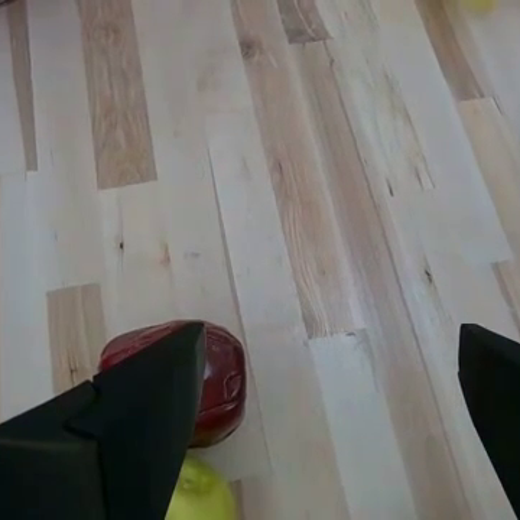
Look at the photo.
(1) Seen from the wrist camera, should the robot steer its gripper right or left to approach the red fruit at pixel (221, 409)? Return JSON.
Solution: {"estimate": "left"}
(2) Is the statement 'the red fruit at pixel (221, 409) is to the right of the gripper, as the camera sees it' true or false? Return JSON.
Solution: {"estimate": "false"}
